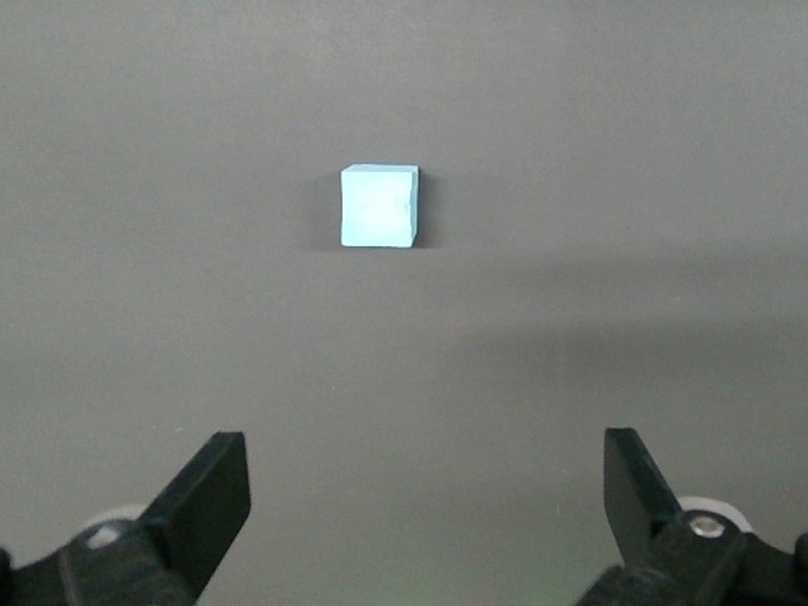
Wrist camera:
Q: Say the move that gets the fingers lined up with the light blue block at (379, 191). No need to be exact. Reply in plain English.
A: I'd say 0.06 m to the left and 0.07 m up.
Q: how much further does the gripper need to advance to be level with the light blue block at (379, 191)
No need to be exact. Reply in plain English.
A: 0.34 m.
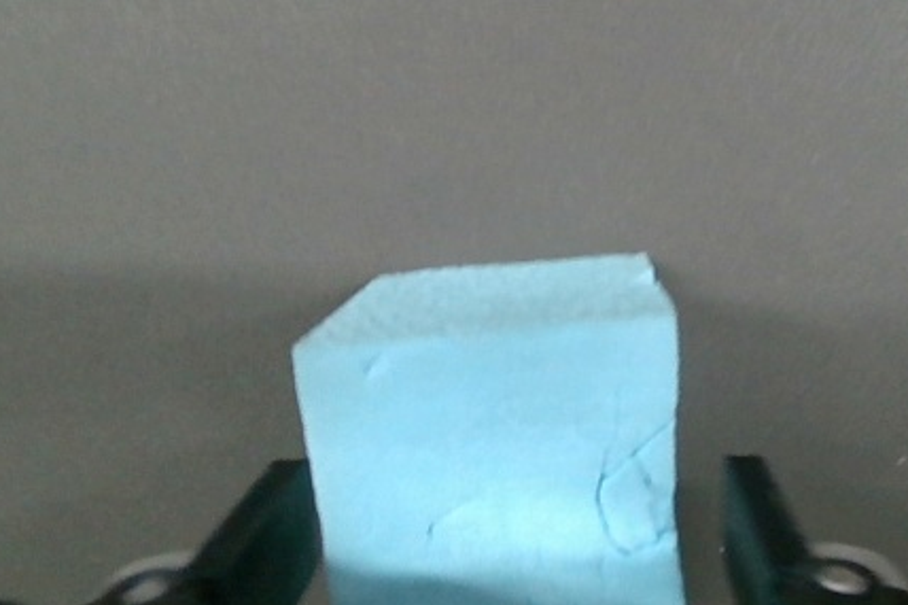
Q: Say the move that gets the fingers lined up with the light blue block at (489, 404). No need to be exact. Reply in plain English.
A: I'd say 0.00 m to the left and 0.03 m up.
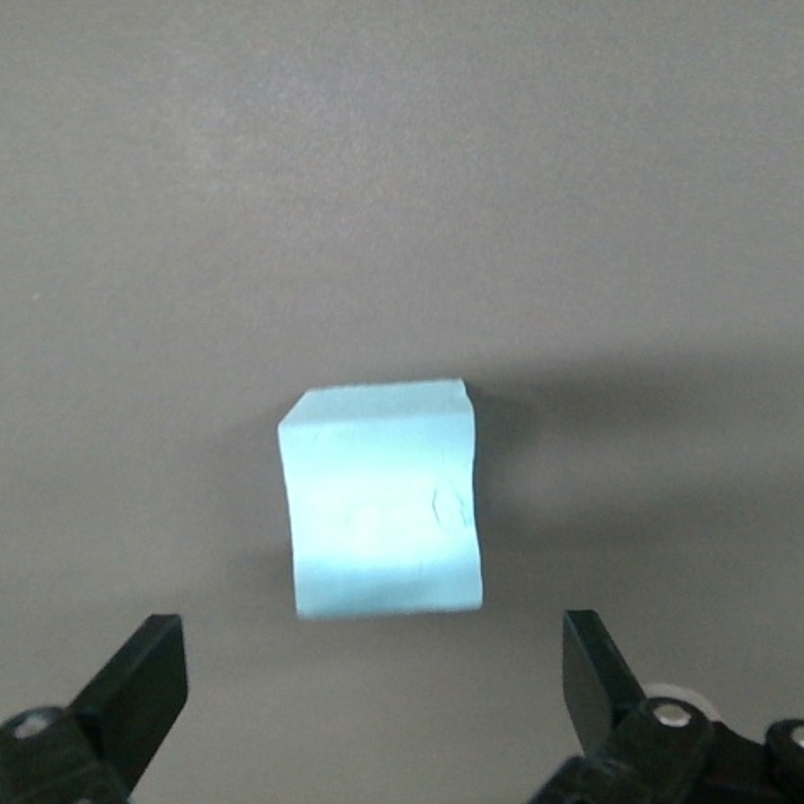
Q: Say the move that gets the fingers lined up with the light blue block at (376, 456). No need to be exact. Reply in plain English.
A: I'd say 0.00 m to the left and 0.05 m up.
